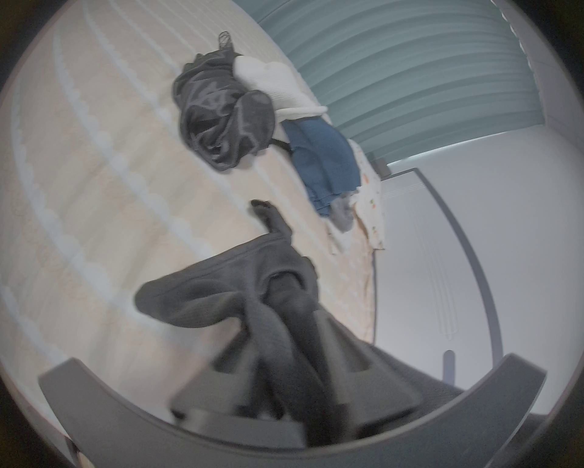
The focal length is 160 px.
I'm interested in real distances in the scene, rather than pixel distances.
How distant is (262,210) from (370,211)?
57.2cm

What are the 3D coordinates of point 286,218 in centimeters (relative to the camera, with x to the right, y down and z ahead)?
(-0.9, -2.6, 26.1)

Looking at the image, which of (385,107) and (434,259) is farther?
(385,107)

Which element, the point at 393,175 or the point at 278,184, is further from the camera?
the point at 393,175

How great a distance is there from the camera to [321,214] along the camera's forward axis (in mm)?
364

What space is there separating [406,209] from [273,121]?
866 mm

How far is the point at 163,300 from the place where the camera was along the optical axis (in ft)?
0.30

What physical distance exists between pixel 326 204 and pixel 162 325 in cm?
33.7

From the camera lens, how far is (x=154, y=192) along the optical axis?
112 millimetres

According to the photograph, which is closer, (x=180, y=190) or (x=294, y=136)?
(x=180, y=190)

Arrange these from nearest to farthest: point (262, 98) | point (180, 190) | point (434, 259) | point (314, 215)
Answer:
point (180, 190) < point (262, 98) < point (314, 215) < point (434, 259)

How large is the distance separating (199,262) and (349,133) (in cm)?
158.5

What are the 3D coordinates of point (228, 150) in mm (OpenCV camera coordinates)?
(-72, -96, 162)

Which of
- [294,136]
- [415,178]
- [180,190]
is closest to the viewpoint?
[180,190]

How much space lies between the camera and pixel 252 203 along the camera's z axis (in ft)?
0.67

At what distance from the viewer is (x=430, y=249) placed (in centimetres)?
52.6

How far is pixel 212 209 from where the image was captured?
0.522ft

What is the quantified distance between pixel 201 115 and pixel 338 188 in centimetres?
27.0

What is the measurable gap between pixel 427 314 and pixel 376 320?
0.18 meters

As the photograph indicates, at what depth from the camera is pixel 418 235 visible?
60.7 cm

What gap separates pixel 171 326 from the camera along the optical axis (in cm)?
9.5

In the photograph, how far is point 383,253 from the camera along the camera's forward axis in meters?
0.67

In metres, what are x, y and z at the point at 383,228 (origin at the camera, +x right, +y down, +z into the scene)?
(0.458, -0.026, 0.720)
